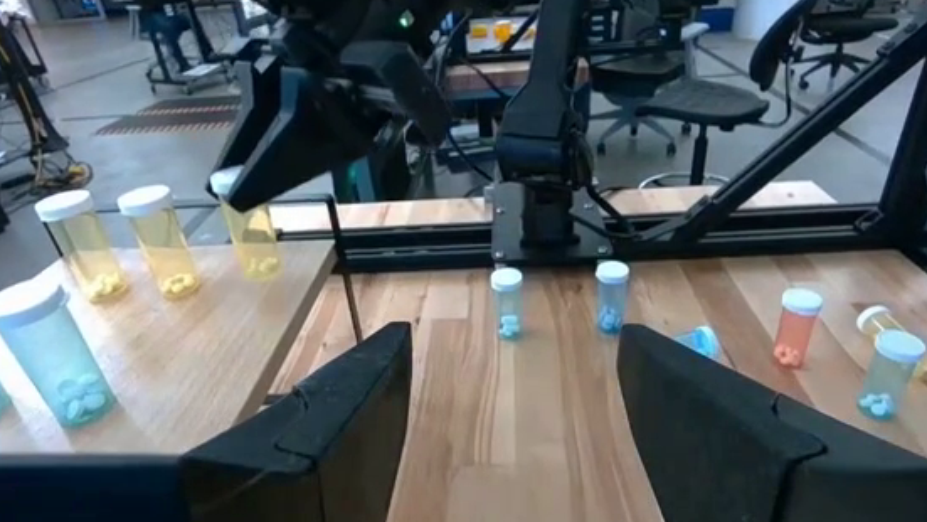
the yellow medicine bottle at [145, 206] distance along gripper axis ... 7.3 in.
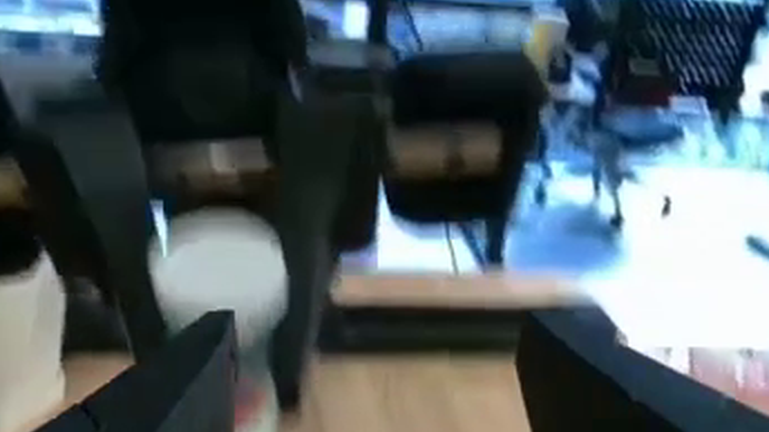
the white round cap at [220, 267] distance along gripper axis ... 1.6 in.
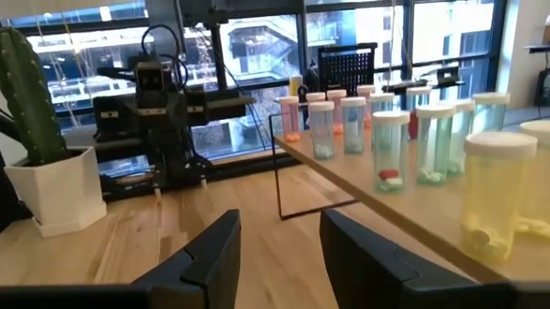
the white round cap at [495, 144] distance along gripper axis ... 1.4 in.
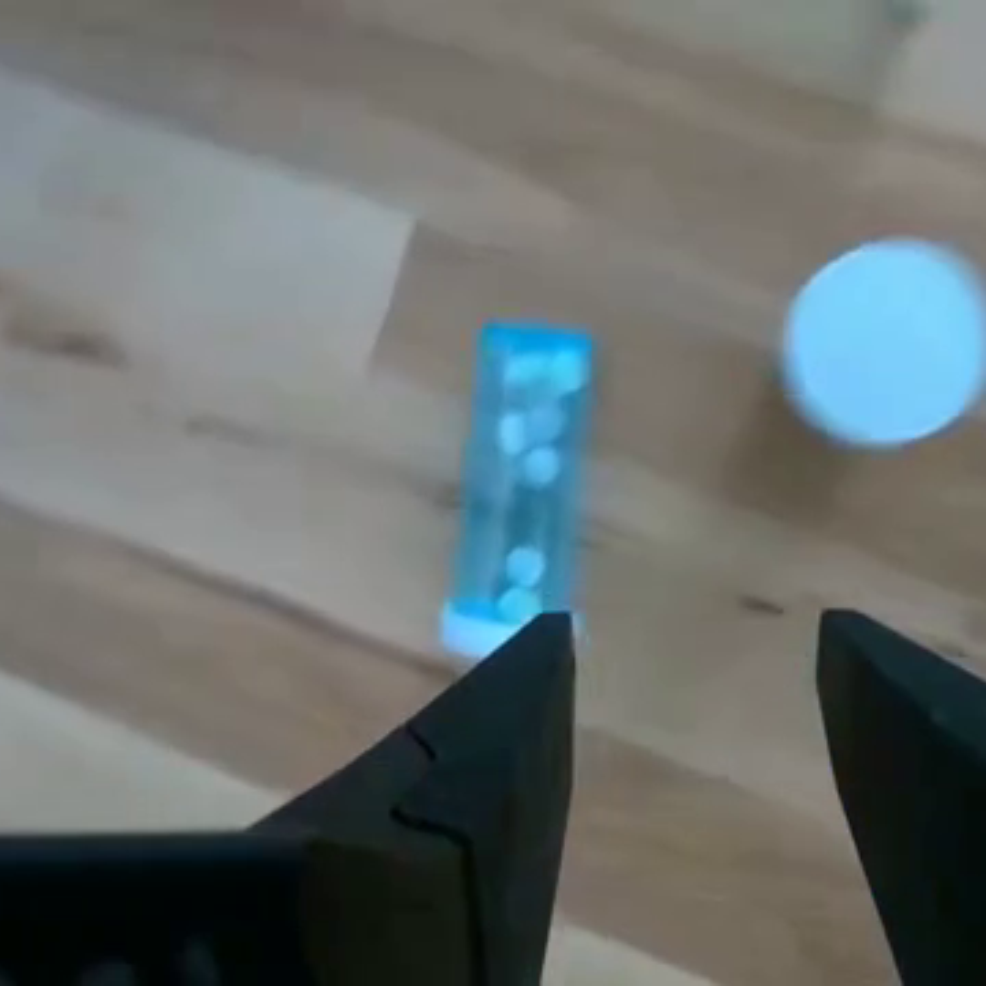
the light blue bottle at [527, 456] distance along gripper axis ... 3.1 in.
